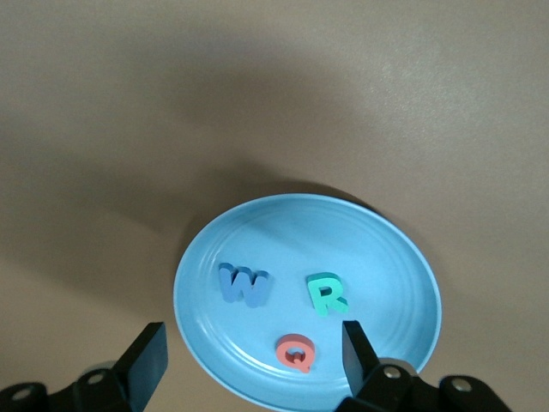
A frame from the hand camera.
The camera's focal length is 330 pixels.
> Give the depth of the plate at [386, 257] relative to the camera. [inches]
About 9.5 in.
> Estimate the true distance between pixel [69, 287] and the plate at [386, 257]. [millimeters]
About 274 mm.
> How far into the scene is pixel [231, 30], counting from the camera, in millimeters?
About 208 mm.
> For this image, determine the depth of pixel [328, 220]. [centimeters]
About 23.7 cm.
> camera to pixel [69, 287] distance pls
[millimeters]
About 296 mm.
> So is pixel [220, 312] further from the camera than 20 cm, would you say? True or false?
True.
